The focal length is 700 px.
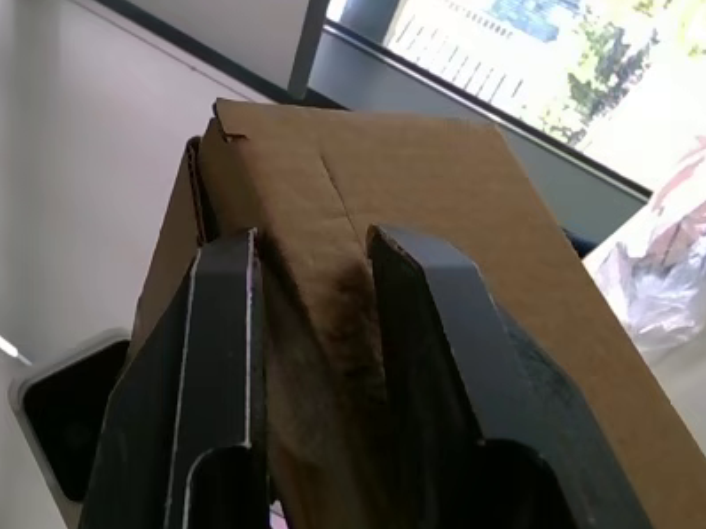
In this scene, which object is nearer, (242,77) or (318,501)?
(318,501)

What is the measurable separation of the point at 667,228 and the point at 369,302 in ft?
1.70

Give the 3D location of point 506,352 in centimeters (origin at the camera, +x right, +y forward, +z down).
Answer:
(1.5, 7.3, 0.9)

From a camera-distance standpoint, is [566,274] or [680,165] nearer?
[566,274]

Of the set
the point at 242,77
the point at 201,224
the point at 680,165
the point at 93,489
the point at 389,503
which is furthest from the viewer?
the point at 242,77

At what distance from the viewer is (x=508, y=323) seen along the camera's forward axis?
0.261 ft

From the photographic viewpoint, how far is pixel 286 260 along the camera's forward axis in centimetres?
10.1

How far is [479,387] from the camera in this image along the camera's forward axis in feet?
0.23

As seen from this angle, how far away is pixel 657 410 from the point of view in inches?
4.80

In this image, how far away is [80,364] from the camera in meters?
0.22

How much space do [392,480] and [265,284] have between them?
0.04 m

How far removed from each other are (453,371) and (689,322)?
1.530ft

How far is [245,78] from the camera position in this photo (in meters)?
1.05

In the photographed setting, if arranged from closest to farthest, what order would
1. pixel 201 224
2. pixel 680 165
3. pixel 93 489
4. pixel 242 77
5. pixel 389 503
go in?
pixel 93 489, pixel 389 503, pixel 201 224, pixel 680 165, pixel 242 77

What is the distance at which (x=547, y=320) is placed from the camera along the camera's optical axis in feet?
0.40

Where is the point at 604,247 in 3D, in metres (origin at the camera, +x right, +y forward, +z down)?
(0.241, 0.699, -0.017)

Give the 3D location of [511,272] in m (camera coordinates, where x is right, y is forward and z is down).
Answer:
(0.028, 0.126, 0.001)

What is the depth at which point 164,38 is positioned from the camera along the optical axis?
3.480 feet

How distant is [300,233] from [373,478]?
3.7 cm

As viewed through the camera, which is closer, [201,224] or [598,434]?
[598,434]

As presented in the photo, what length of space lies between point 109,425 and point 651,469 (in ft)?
0.28

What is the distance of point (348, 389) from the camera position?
0.09 metres

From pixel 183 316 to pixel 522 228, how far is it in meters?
0.08
